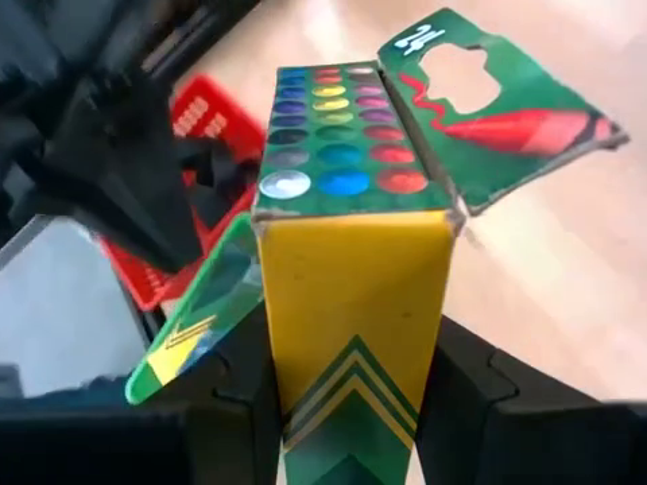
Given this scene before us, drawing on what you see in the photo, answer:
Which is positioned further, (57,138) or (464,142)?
(57,138)

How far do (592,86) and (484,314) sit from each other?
0.534 ft

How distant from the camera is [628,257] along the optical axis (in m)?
0.266

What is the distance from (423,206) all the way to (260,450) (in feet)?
0.148

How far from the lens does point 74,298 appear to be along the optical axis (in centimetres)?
147.3

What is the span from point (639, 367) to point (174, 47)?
439 mm

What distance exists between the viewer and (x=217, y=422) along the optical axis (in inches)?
1.83

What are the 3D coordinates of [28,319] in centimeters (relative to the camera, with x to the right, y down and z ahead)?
(-106.9, 28.1, 153.0)

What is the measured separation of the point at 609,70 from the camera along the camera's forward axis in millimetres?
287

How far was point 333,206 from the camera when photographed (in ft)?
0.203

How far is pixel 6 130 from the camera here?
0.152 metres

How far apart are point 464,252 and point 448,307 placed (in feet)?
0.126

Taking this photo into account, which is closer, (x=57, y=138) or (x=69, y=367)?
(x=57, y=138)

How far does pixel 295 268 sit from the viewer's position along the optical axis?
0.064 meters

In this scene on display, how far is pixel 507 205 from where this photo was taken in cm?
29.3

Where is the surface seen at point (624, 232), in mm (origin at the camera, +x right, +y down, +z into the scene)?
(180, -6, 269)

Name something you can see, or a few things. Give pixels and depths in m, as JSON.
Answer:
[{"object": "yellow-and-green crayon box", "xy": [353, 256], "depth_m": 0.062}]

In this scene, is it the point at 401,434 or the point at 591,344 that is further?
the point at 591,344
